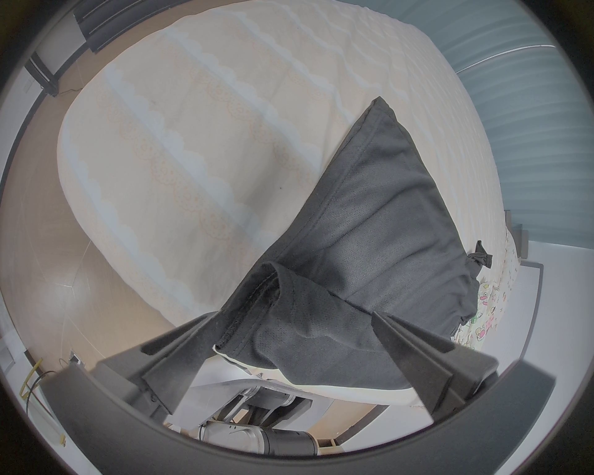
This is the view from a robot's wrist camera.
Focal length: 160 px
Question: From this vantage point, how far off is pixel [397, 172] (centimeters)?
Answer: Seen from the camera, pixel [397, 172] lies at a depth of 14.4 centimetres.

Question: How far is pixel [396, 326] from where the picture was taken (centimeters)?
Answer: The scene depth at pixel [396, 326] is 6.9 centimetres.

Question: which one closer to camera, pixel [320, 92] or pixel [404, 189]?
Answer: Of the two, pixel [320, 92] and pixel [404, 189], the one nearest the camera is pixel [320, 92].

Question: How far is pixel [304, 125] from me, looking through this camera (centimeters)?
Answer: The camera is separated from pixel [304, 125] by 12.6 centimetres.

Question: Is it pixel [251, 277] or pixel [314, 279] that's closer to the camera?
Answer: For pixel [251, 277] versus pixel [314, 279], closer to the camera is pixel [251, 277].

